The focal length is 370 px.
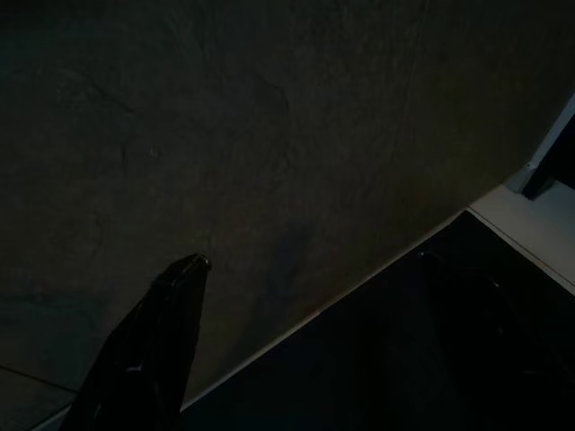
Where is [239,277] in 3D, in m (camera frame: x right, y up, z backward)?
(-0.064, -0.085, -0.469)

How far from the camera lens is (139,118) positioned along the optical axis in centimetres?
25.0

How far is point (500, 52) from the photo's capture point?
0.47m

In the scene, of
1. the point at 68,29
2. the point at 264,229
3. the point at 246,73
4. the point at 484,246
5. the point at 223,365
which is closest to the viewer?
the point at 68,29

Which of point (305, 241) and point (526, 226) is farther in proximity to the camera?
point (526, 226)

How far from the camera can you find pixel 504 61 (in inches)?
19.17

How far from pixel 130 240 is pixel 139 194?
0.05 meters

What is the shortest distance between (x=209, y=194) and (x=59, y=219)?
0.12 m

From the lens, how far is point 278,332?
0.71m

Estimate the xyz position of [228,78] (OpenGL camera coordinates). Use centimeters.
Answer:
(-4.5, 9.8, -26.8)

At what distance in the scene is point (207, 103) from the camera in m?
0.27

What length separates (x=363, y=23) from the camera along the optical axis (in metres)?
0.31

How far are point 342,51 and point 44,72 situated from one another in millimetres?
222

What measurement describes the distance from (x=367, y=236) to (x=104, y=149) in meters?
0.45

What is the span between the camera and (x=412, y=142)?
0.49 m

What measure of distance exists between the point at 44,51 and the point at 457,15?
366mm

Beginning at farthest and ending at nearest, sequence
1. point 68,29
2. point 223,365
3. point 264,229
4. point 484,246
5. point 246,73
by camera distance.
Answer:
point 484,246 > point 223,365 > point 264,229 > point 246,73 > point 68,29

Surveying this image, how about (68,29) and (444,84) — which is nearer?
(68,29)

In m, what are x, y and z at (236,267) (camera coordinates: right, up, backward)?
(-0.065, -0.067, -0.447)

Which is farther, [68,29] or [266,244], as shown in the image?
[266,244]

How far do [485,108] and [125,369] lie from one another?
0.61m

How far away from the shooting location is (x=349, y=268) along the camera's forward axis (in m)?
0.68

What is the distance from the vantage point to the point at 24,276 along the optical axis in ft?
0.92
